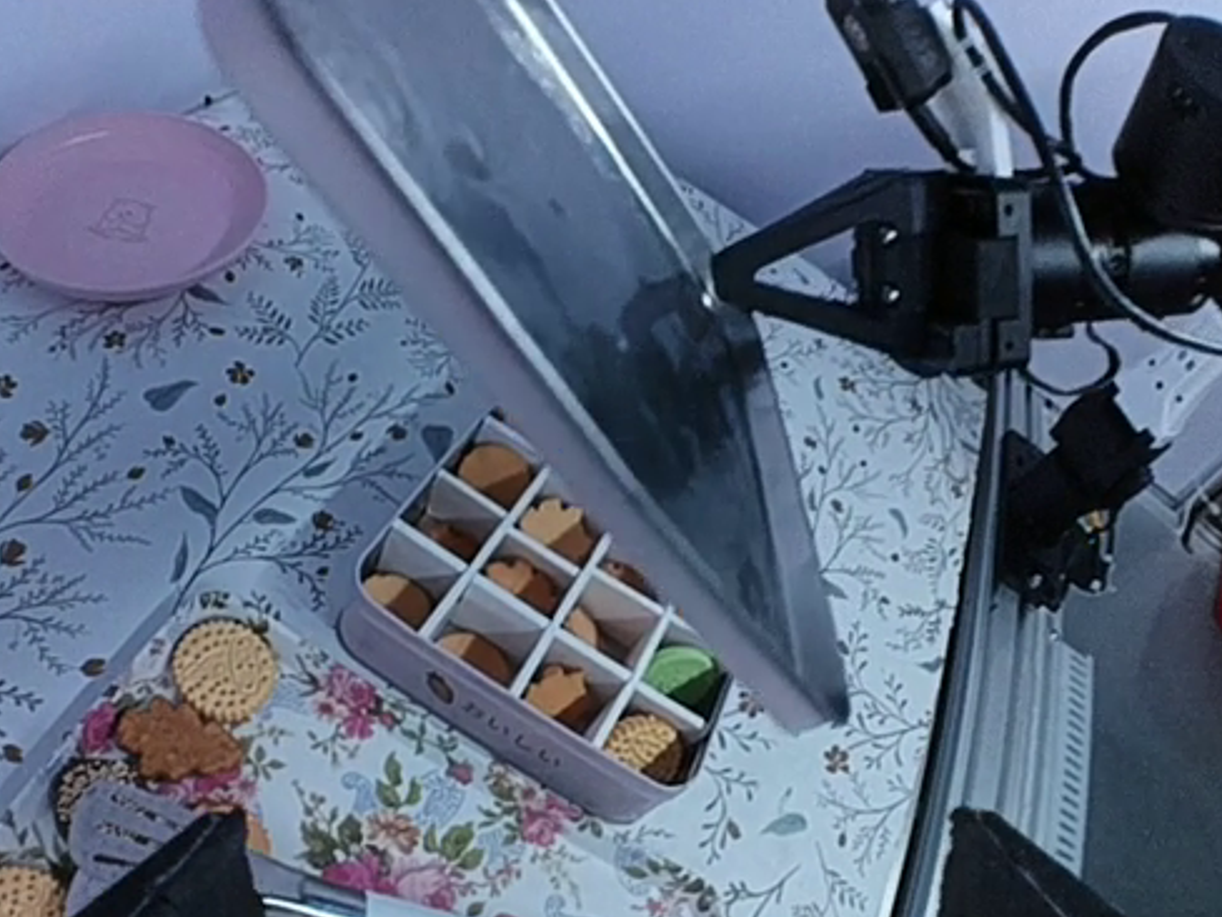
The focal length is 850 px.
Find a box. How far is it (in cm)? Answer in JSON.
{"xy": [489, 710], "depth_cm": 36.1}
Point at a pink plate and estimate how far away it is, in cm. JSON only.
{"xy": [121, 209], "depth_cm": 50.3}
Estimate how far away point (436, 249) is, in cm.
10.1
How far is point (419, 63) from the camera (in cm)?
15.6
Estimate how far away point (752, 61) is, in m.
0.759
